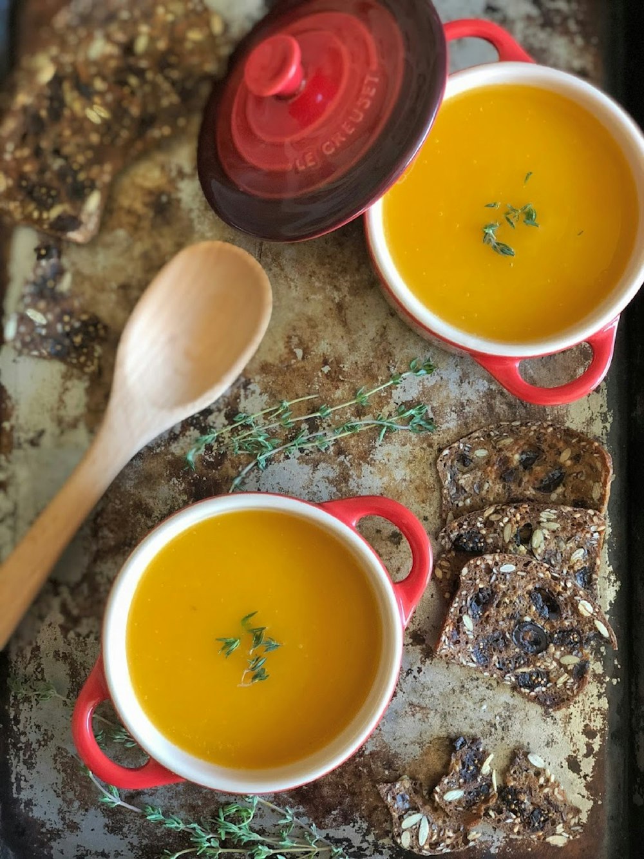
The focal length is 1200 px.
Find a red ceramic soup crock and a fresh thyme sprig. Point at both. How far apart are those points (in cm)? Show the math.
Red ceramic soup crock: at (309, 763), depth: about 39.0 cm
Fresh thyme sprig: at (300, 428), depth: about 42.2 cm
Offset in the image plane: about 10.8 cm
Depth offset = 42.2 - 39.0 = 3.2 cm
Straight-line distance = sqrt(offset in the image plane^2 + depth offset^2) = sqrt(10.8^2 + 3.2^2) = 11.3 cm
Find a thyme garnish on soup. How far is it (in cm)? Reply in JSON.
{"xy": [511, 221], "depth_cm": 38.6}
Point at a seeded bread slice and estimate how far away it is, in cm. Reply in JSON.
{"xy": [524, 628], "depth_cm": 42.2}
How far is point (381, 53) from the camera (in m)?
0.373
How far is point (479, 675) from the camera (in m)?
0.426
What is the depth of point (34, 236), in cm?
42.1
